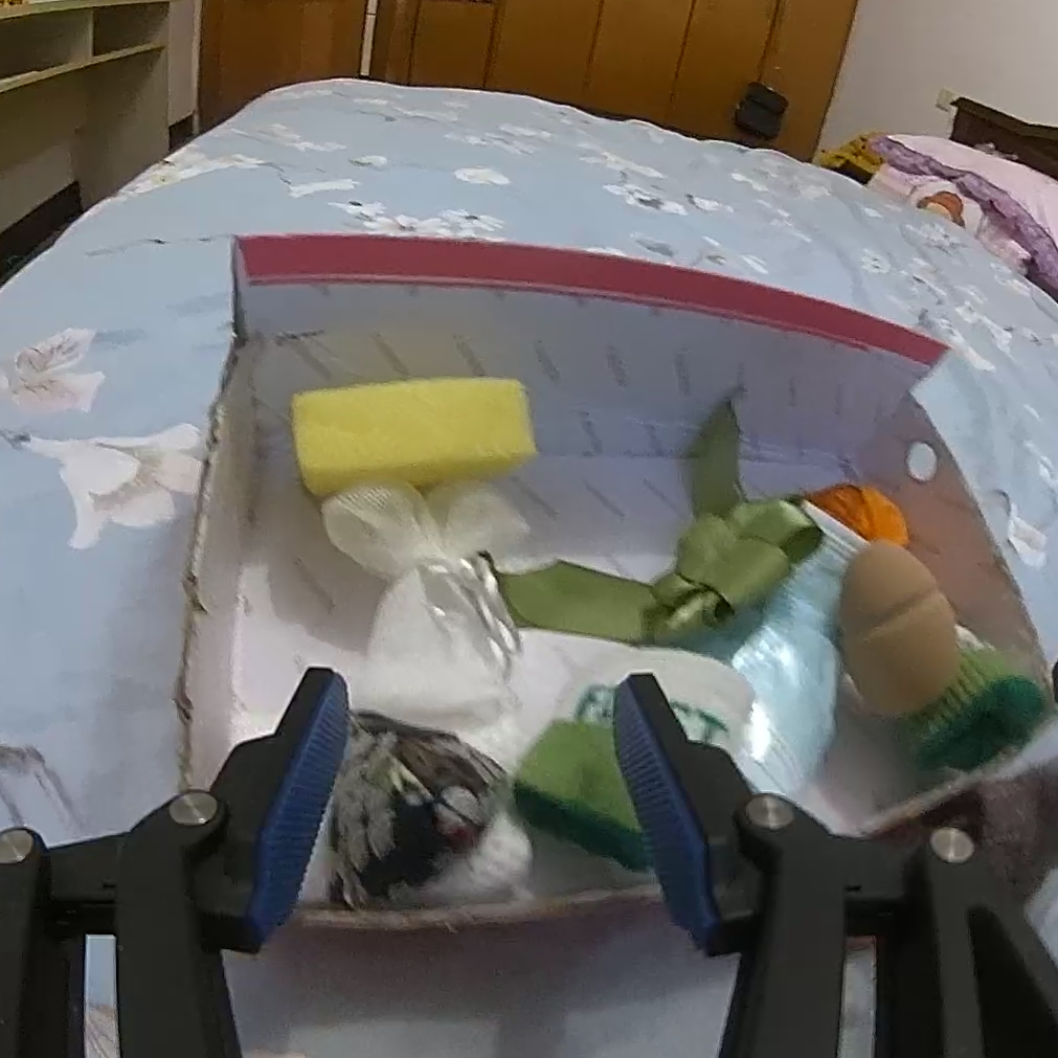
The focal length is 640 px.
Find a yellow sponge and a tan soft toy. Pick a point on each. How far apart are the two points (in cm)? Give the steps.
Yellow sponge: pixel (412, 431), depth ≈ 17.8 cm
Tan soft toy: pixel (895, 627), depth ≈ 16.2 cm
Gap in the image plane ≈ 15.5 cm
Depth gap = 17.8 − 16.2 = 1.6 cm
Total distance = √(gap in the image plane² + depth gap²) = √(15.5² + 1.6²) = 15.6 cm
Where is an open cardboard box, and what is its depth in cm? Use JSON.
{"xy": [587, 277], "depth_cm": 18.8}
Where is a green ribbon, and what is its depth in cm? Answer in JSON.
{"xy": [702, 563], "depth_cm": 19.4}
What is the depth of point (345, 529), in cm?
17.7
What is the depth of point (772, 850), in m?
0.066
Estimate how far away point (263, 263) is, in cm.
16.6
